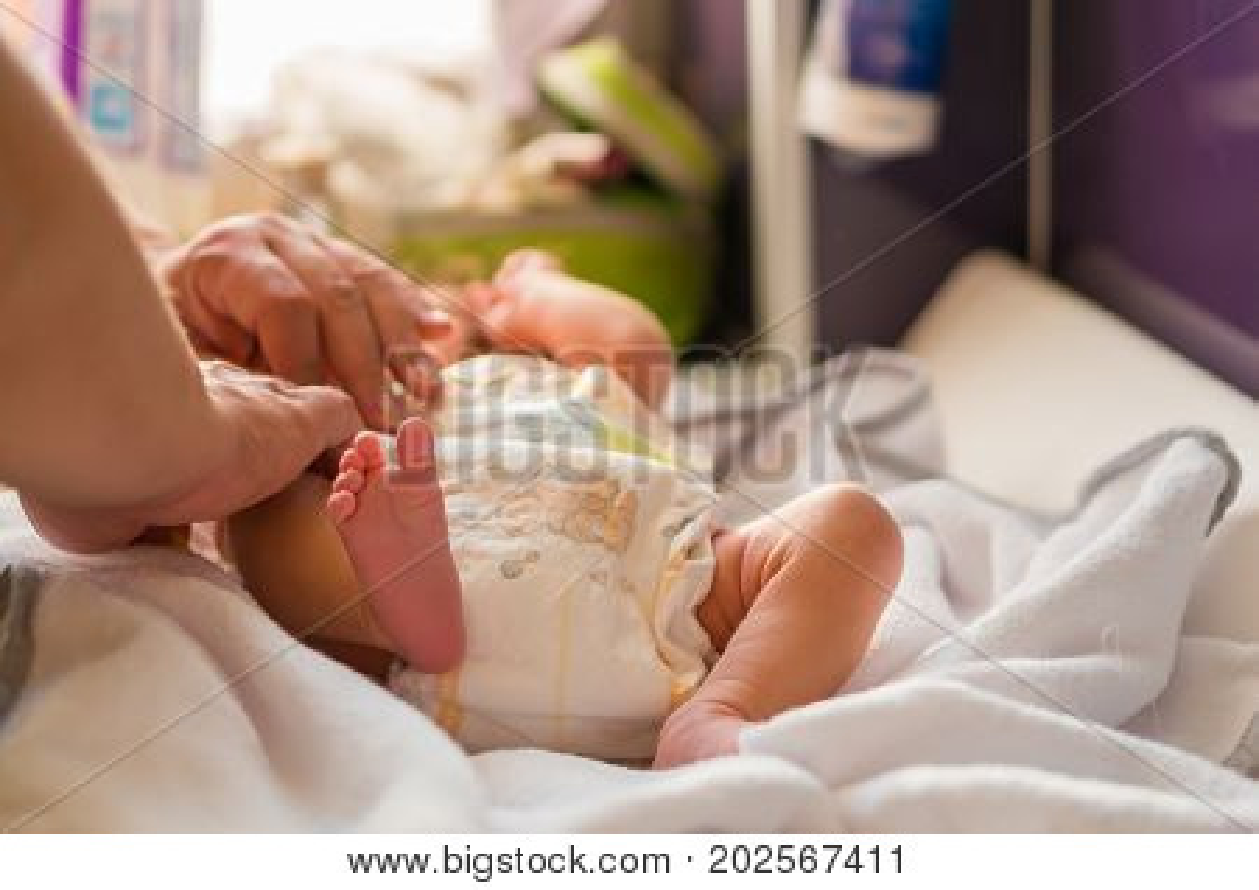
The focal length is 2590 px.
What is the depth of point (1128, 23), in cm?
107.3
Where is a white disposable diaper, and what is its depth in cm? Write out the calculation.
Pixel: (566, 563)
Endpoints: (552, 365), (583, 754)
Apparent span = √((583 − 552)² + (754 − 365)²) = 390 px
True span ≈ 12.4 cm
Distance = focal length × true span ÷ apparent span = 2590 × 12.4 ÷ 390 = 82.3 cm
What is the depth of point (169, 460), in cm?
73.8
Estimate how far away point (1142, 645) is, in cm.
81.4
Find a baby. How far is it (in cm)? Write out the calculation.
Pixel: (569, 549)
Endpoints: (239, 516), (871, 622)
Apparent span = √((871 − 239)² + (622 − 516)²) = 641 px
True span ≈ 20.2 cm
Distance = focal length × true span ÷ apparent span = 2590 × 20.2 ÷ 641 = 81.6 cm
